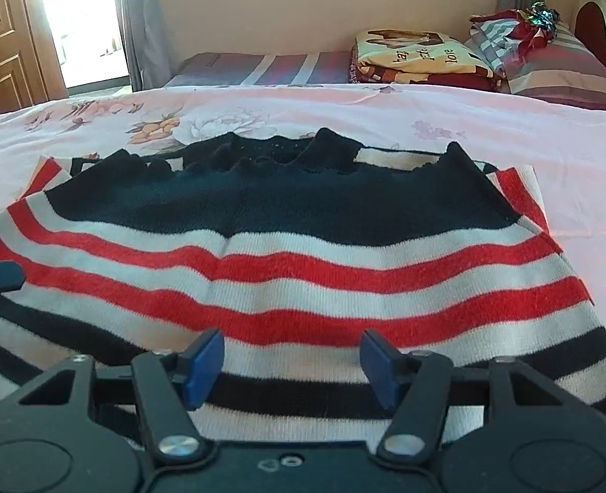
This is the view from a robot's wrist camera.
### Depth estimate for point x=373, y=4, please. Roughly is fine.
150 centimetres

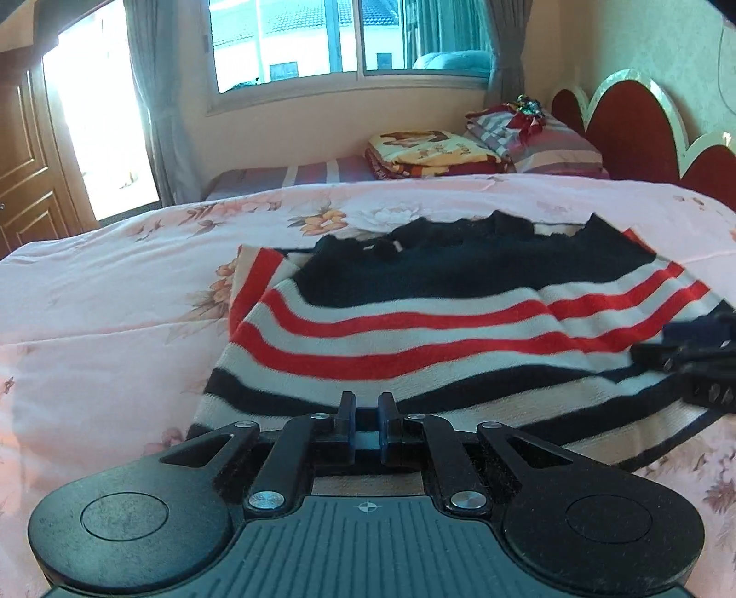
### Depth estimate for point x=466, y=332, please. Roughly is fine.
20 centimetres

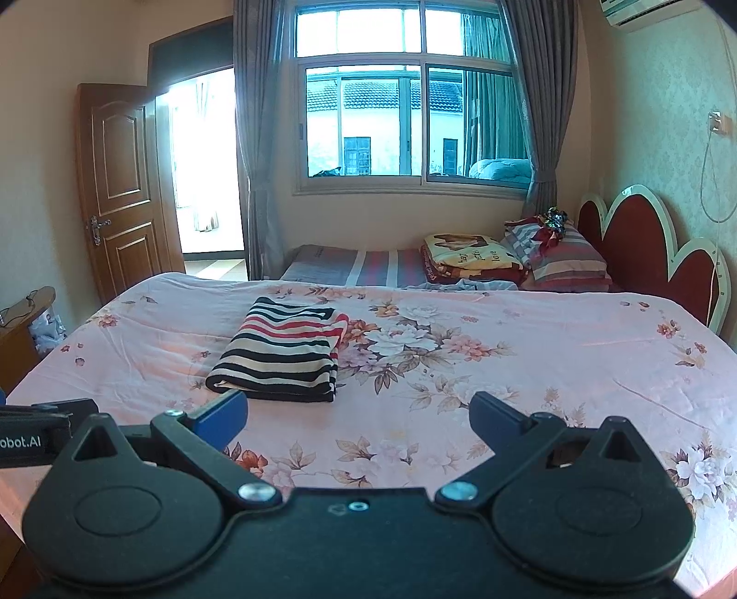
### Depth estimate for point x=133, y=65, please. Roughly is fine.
165 centimetres

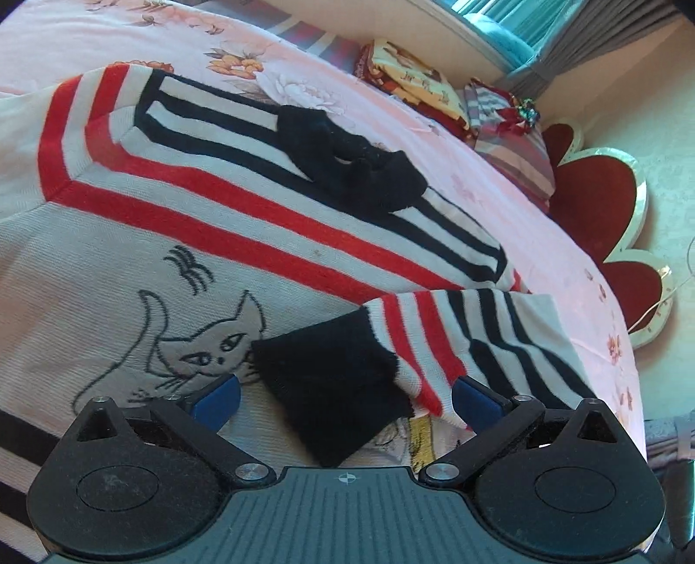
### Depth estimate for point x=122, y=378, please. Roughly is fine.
12 centimetres

